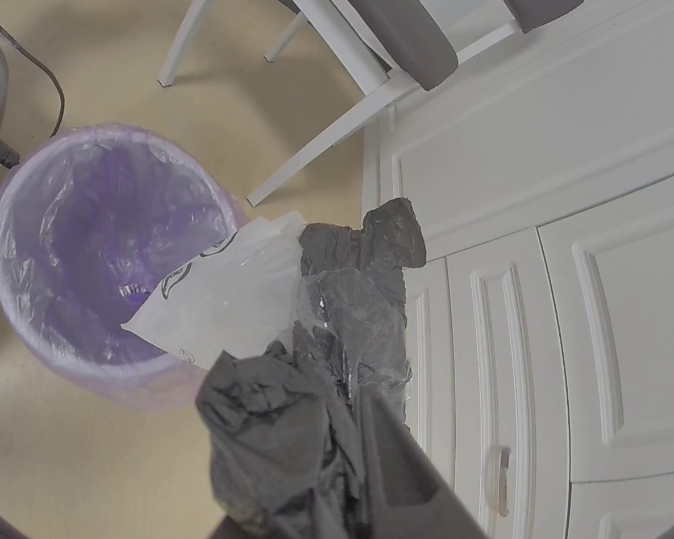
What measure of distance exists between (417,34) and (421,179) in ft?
1.279

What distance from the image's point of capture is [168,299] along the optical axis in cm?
12.2

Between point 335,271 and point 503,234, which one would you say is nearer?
point 335,271

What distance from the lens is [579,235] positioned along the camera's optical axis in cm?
38.0

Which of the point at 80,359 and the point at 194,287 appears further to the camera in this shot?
the point at 80,359

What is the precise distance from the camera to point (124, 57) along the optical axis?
441mm

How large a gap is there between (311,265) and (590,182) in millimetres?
526

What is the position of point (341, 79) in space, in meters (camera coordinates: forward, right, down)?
(0.980, 0.018, -0.717)

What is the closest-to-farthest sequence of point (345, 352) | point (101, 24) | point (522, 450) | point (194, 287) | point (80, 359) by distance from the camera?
point (345, 352), point (194, 287), point (80, 359), point (522, 450), point (101, 24)

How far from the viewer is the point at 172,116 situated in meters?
0.510

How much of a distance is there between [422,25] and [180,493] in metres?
0.841

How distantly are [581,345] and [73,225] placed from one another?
0.664 meters

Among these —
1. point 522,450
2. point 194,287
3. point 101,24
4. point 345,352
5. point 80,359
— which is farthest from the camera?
point 101,24

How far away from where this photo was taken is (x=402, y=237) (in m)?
0.108

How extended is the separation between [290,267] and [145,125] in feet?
1.882

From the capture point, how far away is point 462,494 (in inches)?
15.62

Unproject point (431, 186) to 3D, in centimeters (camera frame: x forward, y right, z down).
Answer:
(65.4, 22.2, -19.2)

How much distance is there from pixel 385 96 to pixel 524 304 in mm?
380

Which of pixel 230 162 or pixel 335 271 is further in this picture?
pixel 230 162

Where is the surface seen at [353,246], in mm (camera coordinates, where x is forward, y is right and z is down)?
(107, 6, -8)

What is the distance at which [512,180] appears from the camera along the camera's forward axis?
1.624 ft

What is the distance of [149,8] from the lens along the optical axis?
48.7cm

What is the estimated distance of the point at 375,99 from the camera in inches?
13.87
